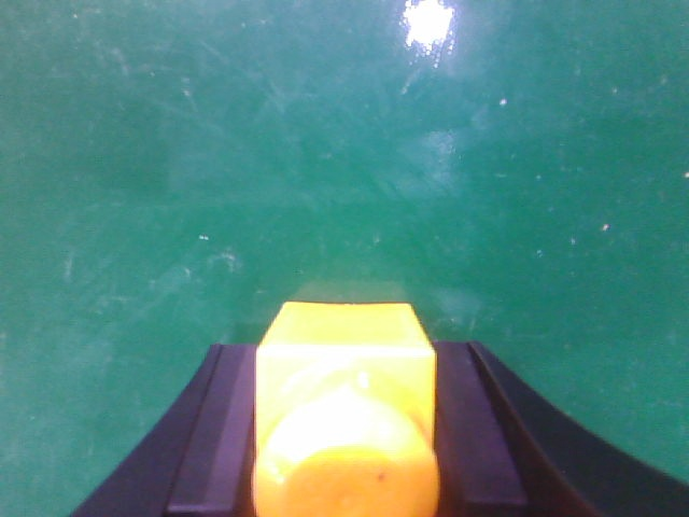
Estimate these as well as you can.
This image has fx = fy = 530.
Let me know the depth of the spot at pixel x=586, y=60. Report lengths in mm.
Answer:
The spot at pixel x=586, y=60 sits about 142 mm away.
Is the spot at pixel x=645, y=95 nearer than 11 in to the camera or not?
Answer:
Yes
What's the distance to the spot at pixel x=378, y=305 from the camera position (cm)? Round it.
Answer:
Roughly 15 cm.
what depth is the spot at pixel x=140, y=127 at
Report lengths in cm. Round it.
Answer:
The spot at pixel x=140, y=127 sits about 15 cm away.
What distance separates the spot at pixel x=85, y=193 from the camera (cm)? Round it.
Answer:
The depth is 15 cm.
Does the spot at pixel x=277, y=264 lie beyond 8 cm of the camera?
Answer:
Yes
